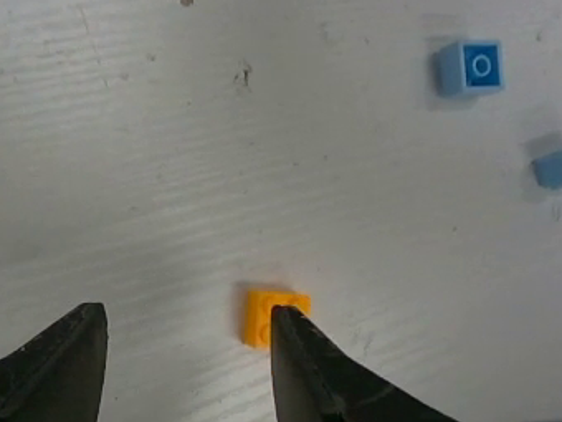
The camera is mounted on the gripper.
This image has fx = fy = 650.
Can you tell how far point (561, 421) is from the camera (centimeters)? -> It's 23.5 centimeters away.
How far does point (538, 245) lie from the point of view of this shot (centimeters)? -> That's 22.7 centimeters.
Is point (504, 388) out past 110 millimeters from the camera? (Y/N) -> Y
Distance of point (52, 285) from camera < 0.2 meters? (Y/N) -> Y
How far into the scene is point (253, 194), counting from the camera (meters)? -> The depth is 0.188 meters.
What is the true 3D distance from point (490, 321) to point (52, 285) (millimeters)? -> About 141 millimeters, straight-line.
